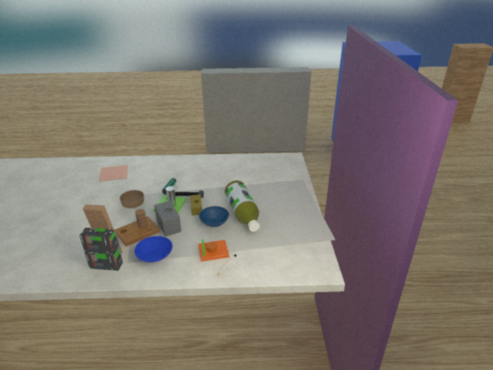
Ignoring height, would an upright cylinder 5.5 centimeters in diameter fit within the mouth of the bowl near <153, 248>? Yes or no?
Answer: yes
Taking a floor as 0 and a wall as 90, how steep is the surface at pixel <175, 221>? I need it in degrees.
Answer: 89°
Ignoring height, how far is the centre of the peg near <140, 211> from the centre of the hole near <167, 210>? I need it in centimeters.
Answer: 7.7 centimeters
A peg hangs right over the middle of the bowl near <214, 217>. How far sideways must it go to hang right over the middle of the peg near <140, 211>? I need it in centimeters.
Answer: 20.7 centimeters
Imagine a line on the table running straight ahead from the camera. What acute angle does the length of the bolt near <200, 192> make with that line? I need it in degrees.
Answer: 88°
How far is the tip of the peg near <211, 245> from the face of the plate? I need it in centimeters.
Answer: 1.5 centimeters
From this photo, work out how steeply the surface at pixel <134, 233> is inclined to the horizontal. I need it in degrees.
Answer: 1°
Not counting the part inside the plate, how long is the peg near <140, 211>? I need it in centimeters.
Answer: 4.8 centimeters
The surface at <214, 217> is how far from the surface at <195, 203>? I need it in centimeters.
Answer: 7.6 centimeters
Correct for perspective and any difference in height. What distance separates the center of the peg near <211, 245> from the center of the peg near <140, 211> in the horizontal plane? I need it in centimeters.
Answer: 23.1 centimeters
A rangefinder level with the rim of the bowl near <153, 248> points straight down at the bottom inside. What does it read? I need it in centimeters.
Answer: 2.3 centimeters
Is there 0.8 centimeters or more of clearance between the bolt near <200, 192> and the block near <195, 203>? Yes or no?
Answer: yes
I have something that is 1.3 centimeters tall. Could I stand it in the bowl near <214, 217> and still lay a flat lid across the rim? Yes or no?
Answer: yes
